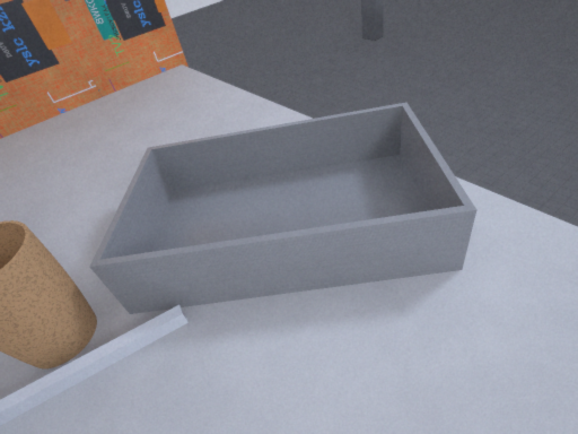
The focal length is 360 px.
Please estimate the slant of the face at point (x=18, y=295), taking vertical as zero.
1°

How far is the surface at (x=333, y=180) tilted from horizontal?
0°

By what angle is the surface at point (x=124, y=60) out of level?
90°

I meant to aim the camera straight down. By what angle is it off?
48°

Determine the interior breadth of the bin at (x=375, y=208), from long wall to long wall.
15 centimeters

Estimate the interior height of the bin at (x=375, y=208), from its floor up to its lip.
5 centimeters

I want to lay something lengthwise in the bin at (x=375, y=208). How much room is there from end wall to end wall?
25 centimeters

